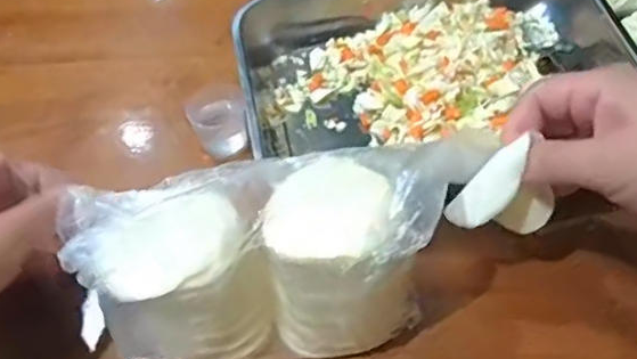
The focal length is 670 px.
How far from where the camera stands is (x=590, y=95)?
31.0cm

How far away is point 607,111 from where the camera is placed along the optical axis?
0.302 meters

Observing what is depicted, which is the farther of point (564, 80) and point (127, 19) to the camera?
point (127, 19)

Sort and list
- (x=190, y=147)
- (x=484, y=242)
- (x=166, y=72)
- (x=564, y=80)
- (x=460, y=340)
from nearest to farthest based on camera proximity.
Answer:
1. (x=564, y=80)
2. (x=460, y=340)
3. (x=484, y=242)
4. (x=190, y=147)
5. (x=166, y=72)

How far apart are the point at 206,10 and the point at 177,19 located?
0.025 metres

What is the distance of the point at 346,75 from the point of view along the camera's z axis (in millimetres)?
475

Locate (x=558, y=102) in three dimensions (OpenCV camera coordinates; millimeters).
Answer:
(115, -37, 319)

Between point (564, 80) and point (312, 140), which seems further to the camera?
point (312, 140)

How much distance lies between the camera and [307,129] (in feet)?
1.487

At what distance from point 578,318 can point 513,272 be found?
43 mm

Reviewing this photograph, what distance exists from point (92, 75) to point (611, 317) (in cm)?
38.0

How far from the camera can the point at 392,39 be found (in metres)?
0.482

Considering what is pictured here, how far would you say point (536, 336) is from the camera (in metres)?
0.362

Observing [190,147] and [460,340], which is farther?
[190,147]

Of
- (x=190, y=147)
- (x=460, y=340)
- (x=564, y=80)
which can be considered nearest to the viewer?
(x=564, y=80)

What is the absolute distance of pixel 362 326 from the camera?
1.101ft

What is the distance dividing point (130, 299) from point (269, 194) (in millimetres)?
81

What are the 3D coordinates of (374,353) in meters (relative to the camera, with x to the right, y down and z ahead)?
(0.030, 0.093, 0.359)

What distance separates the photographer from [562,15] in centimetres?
48.5

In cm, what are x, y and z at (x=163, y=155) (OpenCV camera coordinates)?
(-10.2, -1.6, 44.7)

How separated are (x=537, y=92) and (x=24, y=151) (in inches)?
12.40

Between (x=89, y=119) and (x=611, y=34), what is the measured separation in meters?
0.360

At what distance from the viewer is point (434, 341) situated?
0.361 meters
